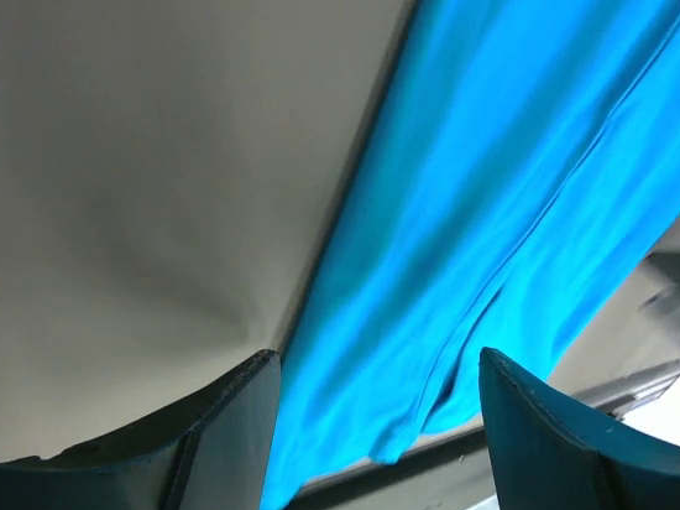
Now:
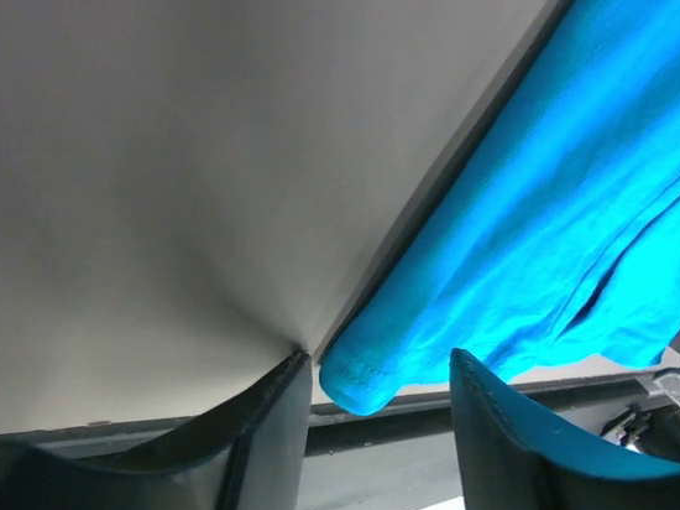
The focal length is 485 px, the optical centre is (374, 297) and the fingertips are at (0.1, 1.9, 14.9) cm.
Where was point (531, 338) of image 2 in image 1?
[402, 425]
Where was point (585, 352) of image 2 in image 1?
[467, 415]
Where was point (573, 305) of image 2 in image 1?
[427, 398]
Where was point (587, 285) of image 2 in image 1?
[435, 382]
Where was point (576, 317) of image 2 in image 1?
[437, 402]
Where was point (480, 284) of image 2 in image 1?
[342, 396]
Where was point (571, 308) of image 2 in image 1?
[427, 400]
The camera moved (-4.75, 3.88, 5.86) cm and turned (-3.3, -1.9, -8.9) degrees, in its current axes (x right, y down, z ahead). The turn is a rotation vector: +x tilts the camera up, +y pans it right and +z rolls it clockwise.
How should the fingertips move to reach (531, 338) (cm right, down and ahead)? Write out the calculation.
Match in image 1: (402, 425)
Lens distortion: small
Without the rotation = (402, 425) rotated by (3.3, 1.9, 8.9) degrees = (400, 400)
Parallax in x = 400 - 531 = -131 px
Pixels from centre = 400 - 374 = 26 px
Depth = (focal length × move right - pixels from centre × move ahead) / parallax = (485 × (-4.75) - 26 × 5.86) / (-131) = (-2303.75 - 152.36) / (-131) = -2456.11 / (-131) = 18.7 cm
Right of the camera = (x - centre x) × depth / focal length = (531 - 374) × 18.7 / 485 = 6.1 cm
Down from the camera = (y - centre y) × depth / focal length = (338 - 297) × 18.7 / 485 = 1.6 cm
From the fingertips = (right, down, depth) - fingertips = (6.1, 1.6, 18.7) - (0.1, 1.9, 14.9) = (6.0, -0.3, 3.8) cm
Would the fingertips close on that exact spot? no
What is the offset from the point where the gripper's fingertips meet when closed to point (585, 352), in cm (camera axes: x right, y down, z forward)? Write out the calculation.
Match in image 1: (467, 415)
Lens distortion: small
Without the rotation = (467, 415) rotated by (3.3, 1.9, 8.9) degrees = (465, 401)
Parallax in x = 465 - 585 = -120 px
Pixels from centre = 465 - 374 = 91 px
Depth = (focal length × move right - pixels from centre × move ahead) / parallax = (485 × (-4.75) - 91 × 5.86) / (-120) = (-2303.75 - 533.26) / (-120) = -2837.01 / (-120) = 23.6 cm
Right of the camera = (x - centre x) × depth / focal length = (585 - 374) × 23.6 / 485 = 10.3 cm
Down from the camera = (y - centre y) × depth / focal length = (352 - 297) × 23.6 / 485 = 2.7 cm
From the fingertips = (right, down, depth) - fingertips = (10.3, 2.7, 23.6) - (0.1, 1.9, 14.9) = (10.2, 0.8, 8.7) cm
Would the fingertips close on that exact spot? no
